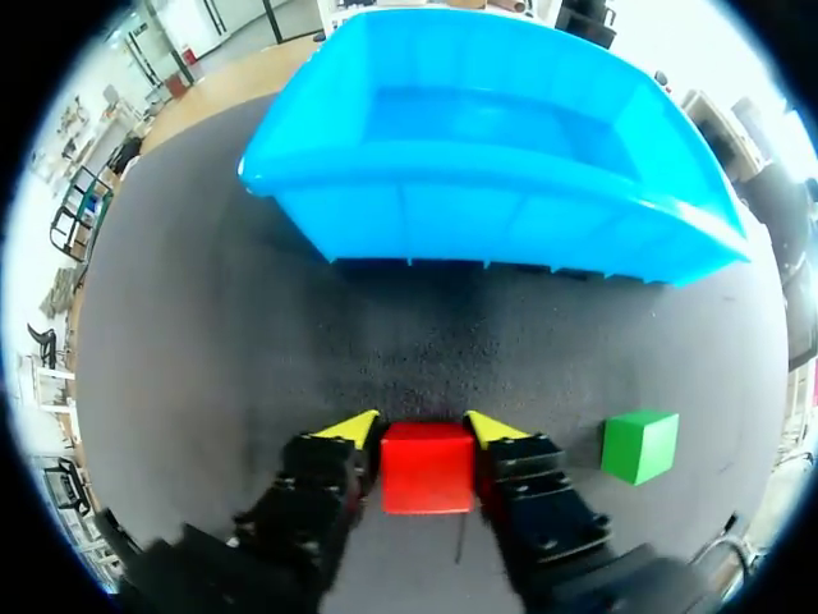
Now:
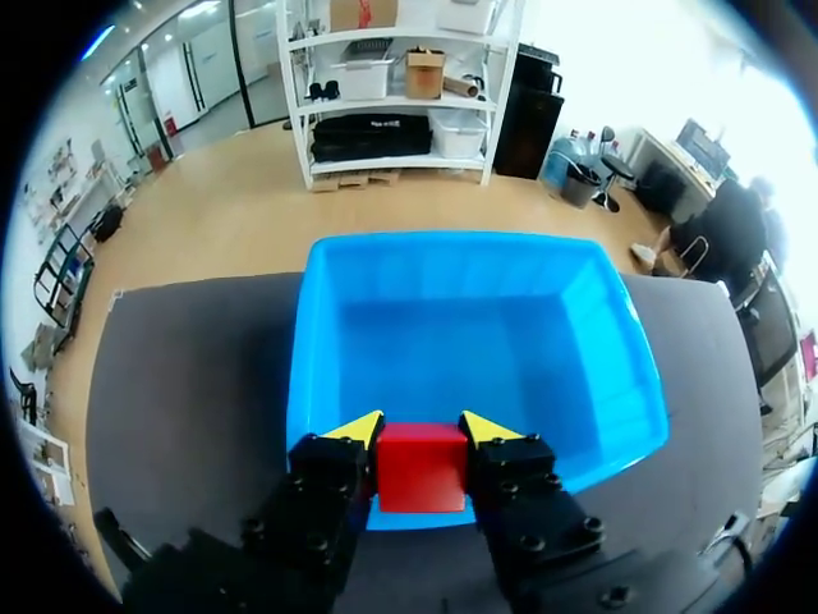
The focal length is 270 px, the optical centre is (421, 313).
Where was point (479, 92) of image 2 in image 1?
[527, 10]
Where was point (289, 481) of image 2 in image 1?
on the gripper
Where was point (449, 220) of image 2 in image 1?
hidden
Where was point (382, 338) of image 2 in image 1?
[417, 113]
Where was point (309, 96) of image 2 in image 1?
[343, 4]
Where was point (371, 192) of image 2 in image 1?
hidden
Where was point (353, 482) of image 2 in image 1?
on the gripper
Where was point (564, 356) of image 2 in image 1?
[621, 176]
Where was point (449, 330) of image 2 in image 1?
[493, 117]
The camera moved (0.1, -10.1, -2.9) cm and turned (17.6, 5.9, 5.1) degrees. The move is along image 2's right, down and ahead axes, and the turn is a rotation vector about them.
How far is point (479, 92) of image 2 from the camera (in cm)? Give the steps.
In image 1: (527, 10)
Lens distortion: too large to triangulate
Depth by eye ≈ 108.5 cm
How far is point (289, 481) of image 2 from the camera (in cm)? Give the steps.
In image 1: it moves with the camera, so can't triangulate
Depth by eye ≈ 6.1 cm
